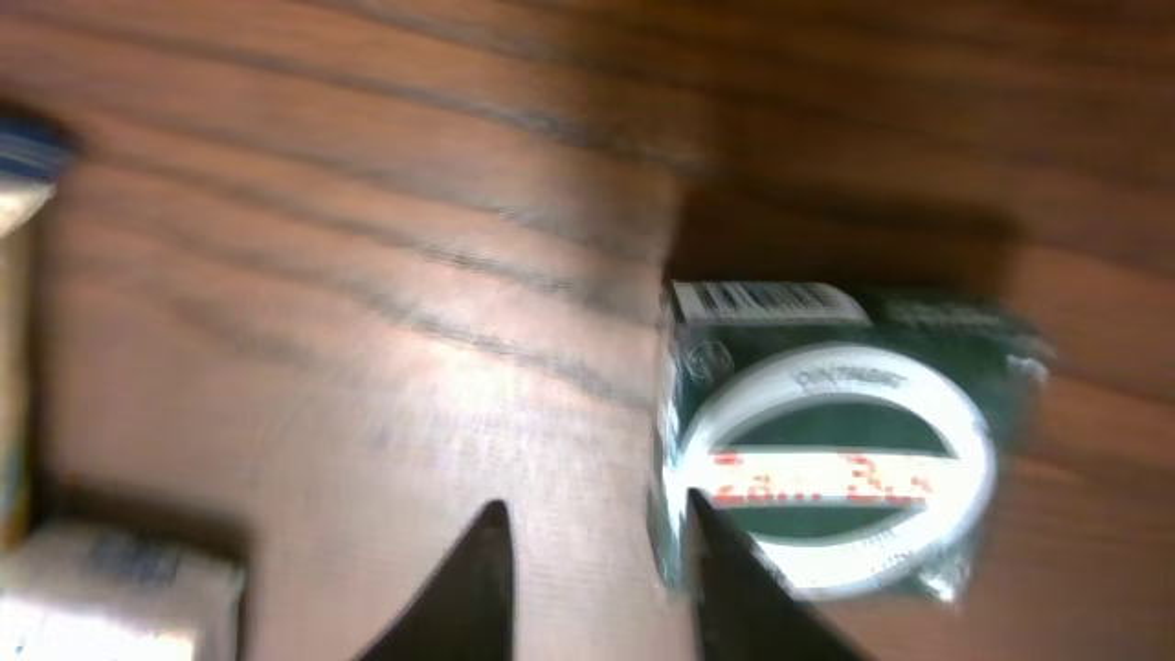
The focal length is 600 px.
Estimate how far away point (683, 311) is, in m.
0.107
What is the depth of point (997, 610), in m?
0.155
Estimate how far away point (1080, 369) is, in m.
0.126
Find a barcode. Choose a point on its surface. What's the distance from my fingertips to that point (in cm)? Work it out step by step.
Where the fingertips would meet: at (580, 546), depth ~ 9.5 cm
Barcode: at (716, 302), depth ~ 11.1 cm
Ahead = object depth - fingertip depth = 11.1 - 9.5 = 1.6 cm
Right of the fingertips ~ 2.5 cm
Down from the fingertips ~ -4.0 cm
Total distance = sqrt(ahead**2 + right**2 + down**2) = sqrt(1.6**2 + 2.5**2 + (-4.0)**2) = 5.0 cm
